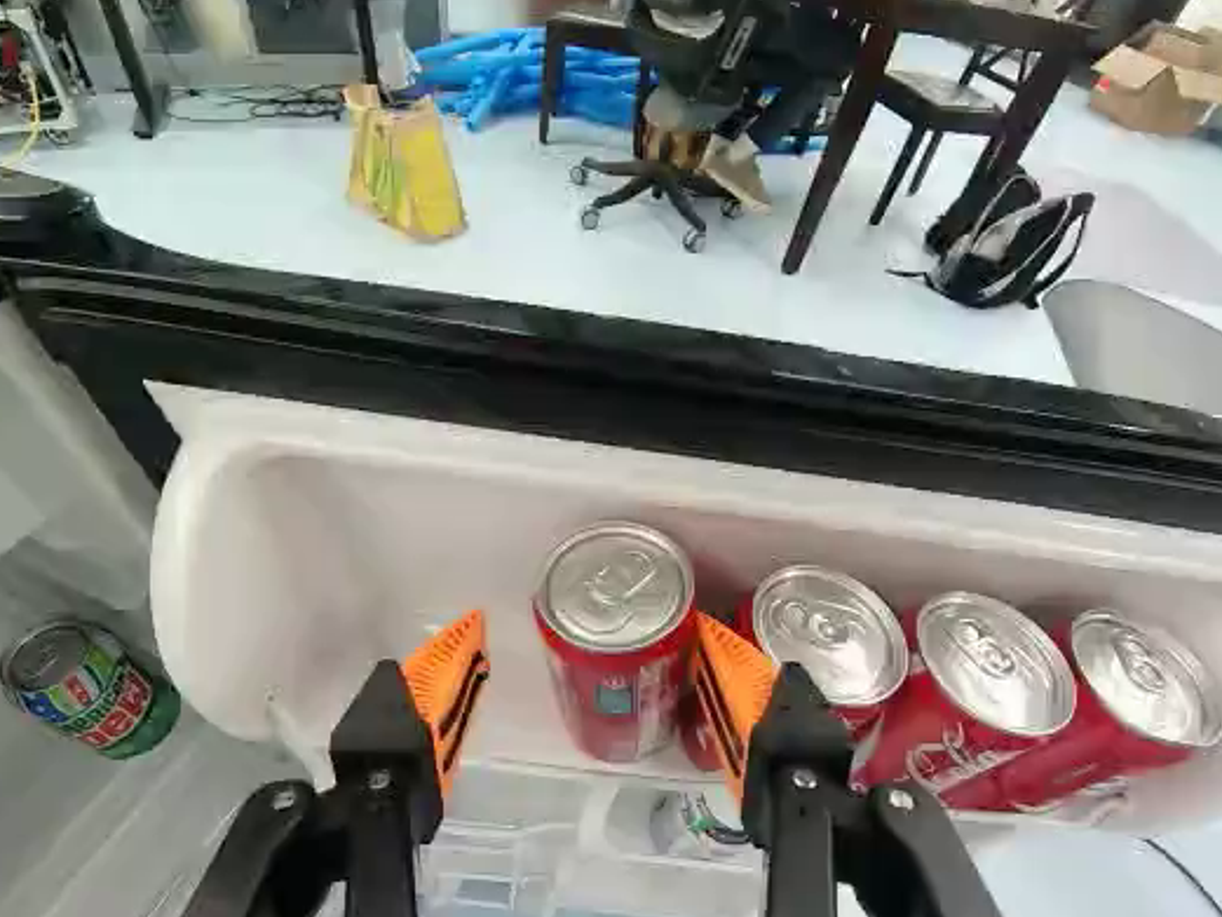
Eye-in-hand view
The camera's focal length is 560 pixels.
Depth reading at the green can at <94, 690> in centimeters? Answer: about 36.3 centimetres
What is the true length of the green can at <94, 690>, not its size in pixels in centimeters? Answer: about 11.9 centimetres
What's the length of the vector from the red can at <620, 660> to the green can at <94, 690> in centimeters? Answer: about 38.8 centimetres
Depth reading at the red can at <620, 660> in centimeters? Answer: about 17.7 centimetres
